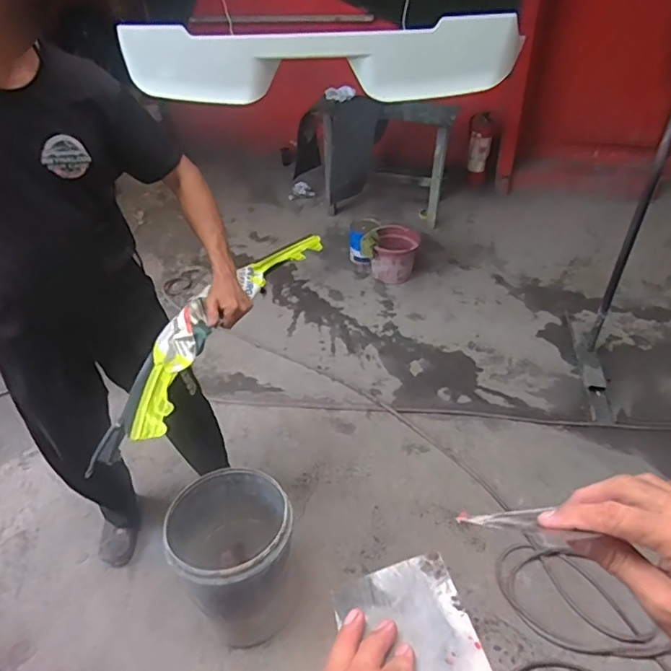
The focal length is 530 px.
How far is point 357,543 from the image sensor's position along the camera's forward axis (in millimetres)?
1556

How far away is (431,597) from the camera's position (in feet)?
1.368

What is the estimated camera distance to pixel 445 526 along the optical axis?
156.9 centimetres

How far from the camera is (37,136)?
93.4 cm

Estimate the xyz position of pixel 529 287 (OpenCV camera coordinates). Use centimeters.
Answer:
(89.5, -22.2, 244.7)

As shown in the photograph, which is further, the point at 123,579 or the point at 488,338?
the point at 488,338

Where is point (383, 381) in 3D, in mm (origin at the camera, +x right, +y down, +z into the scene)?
(192, 184, 2122)

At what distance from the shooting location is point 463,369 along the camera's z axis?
7.086 feet

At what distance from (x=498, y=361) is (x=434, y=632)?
1864 millimetres

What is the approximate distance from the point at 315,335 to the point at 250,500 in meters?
1.052

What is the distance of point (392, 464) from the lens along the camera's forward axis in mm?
1814

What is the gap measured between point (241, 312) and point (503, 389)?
1.291 metres

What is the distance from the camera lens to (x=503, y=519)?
0.411m

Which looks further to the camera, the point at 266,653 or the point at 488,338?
the point at 488,338

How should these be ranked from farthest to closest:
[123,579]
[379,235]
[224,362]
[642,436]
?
1. [379,235]
2. [224,362]
3. [642,436]
4. [123,579]

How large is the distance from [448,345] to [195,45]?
1.449m

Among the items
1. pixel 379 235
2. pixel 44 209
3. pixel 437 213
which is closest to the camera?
pixel 44 209

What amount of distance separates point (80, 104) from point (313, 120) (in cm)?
193.5

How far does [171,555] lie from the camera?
3.886 feet

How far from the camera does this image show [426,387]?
82.21 inches

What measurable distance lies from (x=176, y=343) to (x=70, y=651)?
3.140 feet

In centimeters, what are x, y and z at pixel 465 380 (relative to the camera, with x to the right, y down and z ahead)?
(51.6, 17.9, 209.9)

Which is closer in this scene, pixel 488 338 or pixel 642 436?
pixel 642 436
